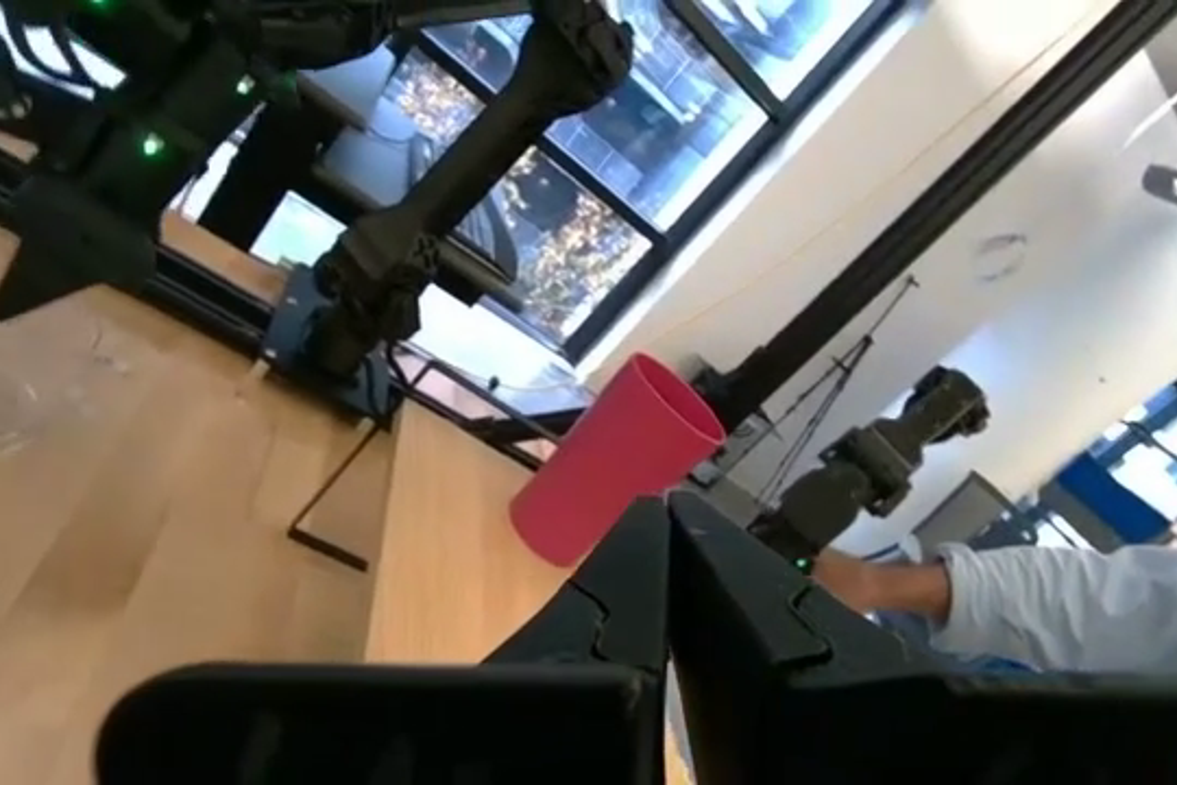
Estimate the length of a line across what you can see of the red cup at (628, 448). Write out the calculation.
Physical span ≈ 14.4 cm
Opposite edges: (531, 546), (690, 387)
Span in the image = √((690 − 531)² + (546 − 387)²) = 225 px
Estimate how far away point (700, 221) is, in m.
3.23
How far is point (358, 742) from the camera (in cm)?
3.7
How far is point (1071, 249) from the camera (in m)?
2.84
